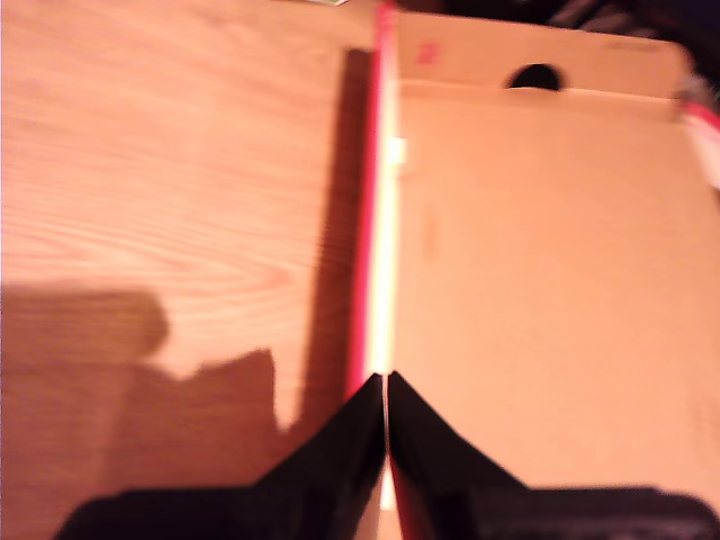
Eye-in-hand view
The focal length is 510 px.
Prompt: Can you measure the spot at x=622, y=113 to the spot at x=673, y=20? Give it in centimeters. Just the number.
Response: 7.7

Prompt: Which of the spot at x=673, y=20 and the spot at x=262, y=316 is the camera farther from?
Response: spot at x=673, y=20

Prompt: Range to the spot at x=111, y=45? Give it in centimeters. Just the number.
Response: 27.3

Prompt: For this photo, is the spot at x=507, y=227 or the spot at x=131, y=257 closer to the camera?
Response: spot at x=131, y=257

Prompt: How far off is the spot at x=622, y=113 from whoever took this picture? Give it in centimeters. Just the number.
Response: 35.2

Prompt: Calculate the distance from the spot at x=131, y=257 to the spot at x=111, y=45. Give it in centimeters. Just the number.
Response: 12.2

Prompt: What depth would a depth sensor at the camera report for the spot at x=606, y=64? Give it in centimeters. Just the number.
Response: 34.5

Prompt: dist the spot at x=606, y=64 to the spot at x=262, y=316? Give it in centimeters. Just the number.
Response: 28.3

